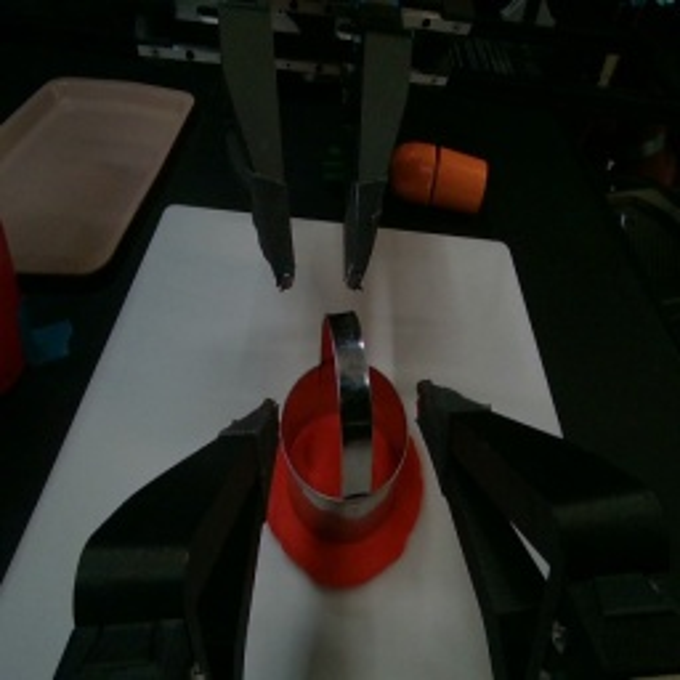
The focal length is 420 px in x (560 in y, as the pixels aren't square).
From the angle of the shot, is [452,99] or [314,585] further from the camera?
[452,99]

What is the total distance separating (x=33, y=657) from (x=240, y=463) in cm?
13.1

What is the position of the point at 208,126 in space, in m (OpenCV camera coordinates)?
(-0.120, -0.148, 0.379)

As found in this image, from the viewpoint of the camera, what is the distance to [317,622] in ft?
0.559

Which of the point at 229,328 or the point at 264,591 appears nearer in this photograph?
the point at 264,591

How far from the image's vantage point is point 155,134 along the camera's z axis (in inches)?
14.35

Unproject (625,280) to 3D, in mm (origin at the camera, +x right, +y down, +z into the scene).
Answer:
(205, -33, 295)

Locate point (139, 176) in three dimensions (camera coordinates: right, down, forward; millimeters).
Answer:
(-159, -98, 328)

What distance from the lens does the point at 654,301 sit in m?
0.285

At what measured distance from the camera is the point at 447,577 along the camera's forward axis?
0.182 metres

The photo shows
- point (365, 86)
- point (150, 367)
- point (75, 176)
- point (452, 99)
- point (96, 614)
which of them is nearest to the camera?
point (96, 614)

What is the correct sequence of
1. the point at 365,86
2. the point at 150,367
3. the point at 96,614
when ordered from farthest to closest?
the point at 150,367, the point at 365,86, the point at 96,614

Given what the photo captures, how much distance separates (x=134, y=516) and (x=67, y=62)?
0.502 m

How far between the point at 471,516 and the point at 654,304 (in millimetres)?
254

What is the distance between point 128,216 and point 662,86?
0.544 metres

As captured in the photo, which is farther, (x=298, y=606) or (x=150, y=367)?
(x=150, y=367)

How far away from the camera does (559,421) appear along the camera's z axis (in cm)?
23.0

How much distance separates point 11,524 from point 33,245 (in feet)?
0.519

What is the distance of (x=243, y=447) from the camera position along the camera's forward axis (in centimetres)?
10.6

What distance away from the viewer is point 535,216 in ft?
1.086

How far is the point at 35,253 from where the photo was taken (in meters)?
0.275

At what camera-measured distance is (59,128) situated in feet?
1.185

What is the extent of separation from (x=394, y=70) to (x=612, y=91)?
0.394 metres
